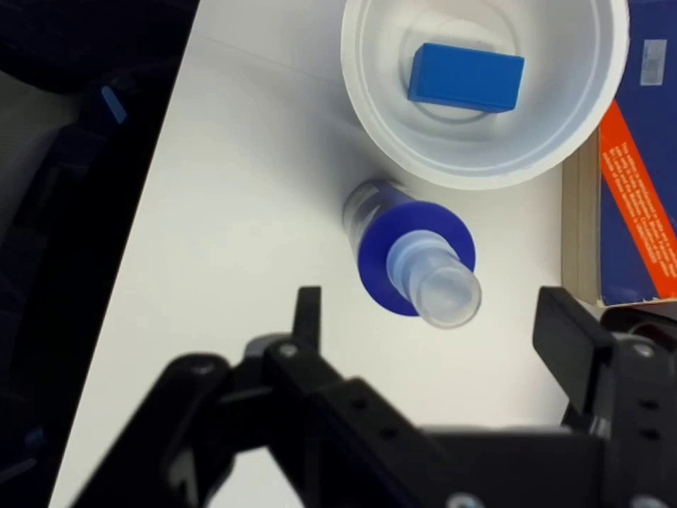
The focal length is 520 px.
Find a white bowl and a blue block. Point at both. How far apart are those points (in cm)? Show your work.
White bowl: pixel (364, 91), depth ≈ 28.6 cm
Blue block: pixel (466, 77), depth ≈ 30.4 cm
Difference across the image ≈ 6.3 cm
Depth difference = 30.4 - 28.6 = 1.8 cm
Total distance = sqrt(difference across the image^2 + depth difference^2) = sqrt(6.3^2 + 1.8^2) = 6.6 cm
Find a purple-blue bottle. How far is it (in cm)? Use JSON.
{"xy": [377, 278], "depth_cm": 22.6}
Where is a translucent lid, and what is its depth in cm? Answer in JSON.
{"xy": [444, 292], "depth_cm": 18.1}
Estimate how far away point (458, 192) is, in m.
0.36
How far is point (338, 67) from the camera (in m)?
0.34
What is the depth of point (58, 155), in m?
0.71
